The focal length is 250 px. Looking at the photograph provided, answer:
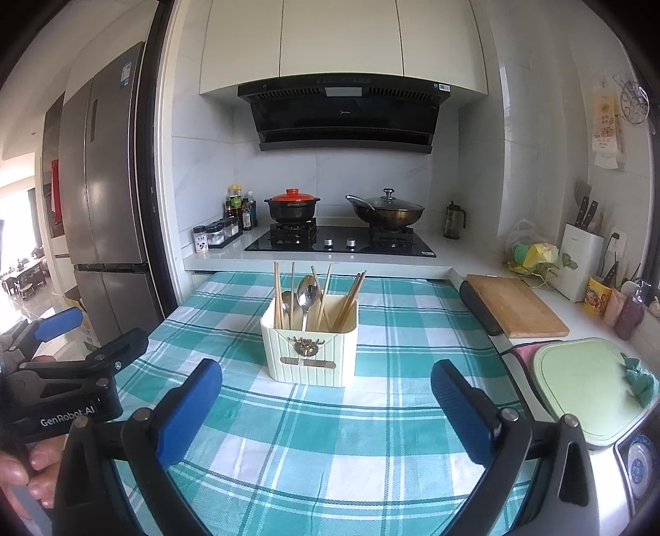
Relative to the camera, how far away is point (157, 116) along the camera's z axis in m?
0.60

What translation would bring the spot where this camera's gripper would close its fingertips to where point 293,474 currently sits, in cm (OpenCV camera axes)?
(-4.5, 22.3, 14.5)

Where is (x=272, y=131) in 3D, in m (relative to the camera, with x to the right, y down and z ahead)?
(-0.259, -0.752, 1.062)

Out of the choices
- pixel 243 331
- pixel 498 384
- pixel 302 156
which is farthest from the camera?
pixel 302 156

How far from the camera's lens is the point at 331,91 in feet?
2.75

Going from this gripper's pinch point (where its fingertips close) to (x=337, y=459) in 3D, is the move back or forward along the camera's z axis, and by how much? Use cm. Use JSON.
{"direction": "forward", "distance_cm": 16.8}

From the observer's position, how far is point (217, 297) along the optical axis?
0.73 metres

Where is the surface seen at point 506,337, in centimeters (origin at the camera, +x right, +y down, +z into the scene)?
(38.8, 11.3, 43.3)

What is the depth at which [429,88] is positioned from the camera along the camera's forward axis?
28.19 inches

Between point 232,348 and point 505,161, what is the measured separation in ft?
3.54

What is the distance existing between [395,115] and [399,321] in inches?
37.00

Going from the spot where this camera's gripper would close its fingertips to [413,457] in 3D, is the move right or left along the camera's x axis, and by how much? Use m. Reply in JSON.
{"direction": "right", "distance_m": 0.127}

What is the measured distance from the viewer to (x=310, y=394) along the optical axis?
41.5 cm

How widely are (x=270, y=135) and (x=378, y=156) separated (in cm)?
57.0

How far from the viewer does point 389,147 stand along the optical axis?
1092 mm

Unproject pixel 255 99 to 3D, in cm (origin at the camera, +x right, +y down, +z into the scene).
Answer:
(-31.0, -82.4, 87.7)

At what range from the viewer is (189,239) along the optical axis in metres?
0.94

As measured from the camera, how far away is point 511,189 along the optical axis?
72.9 centimetres

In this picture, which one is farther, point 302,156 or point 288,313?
point 302,156

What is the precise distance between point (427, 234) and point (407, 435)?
110.0 centimetres

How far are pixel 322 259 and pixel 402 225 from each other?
376 millimetres

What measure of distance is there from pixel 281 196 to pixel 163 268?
1.913ft

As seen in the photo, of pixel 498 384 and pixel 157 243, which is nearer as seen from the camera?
pixel 498 384

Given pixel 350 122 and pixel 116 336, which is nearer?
pixel 350 122

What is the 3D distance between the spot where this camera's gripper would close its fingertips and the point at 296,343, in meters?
0.27

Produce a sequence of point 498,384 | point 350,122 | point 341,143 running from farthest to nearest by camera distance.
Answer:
point 341,143 > point 350,122 > point 498,384

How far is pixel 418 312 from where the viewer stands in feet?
2.14
